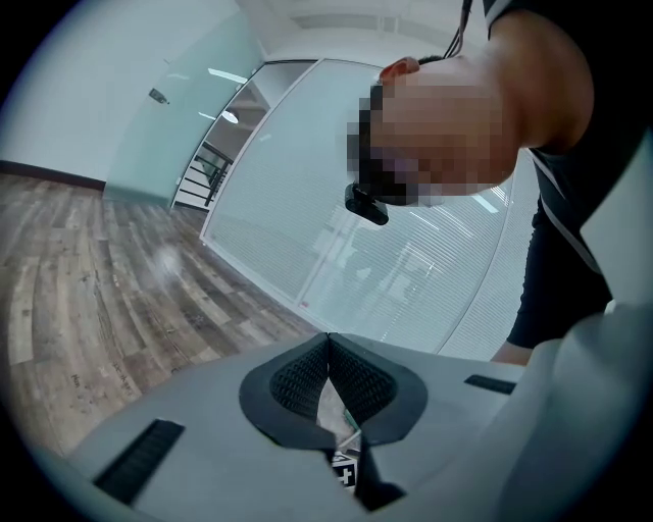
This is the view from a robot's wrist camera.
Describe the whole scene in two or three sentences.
A wide-angle camera looks past a pale gripper with dark textured fingers into an indoor room with a wood-look floor, white walls and glass panels. A person in dark clothing, with a pixelated face and a device worn on the head, leans in from the right and appears sideways in the frame.
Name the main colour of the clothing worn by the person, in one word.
Black
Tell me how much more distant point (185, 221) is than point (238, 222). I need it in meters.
It's 0.200 metres farther away.
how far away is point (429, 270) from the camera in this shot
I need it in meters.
That's 0.871 metres.
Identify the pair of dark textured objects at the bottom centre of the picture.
They are the fingers of the gripper.
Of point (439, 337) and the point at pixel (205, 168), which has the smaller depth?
Going with point (439, 337).
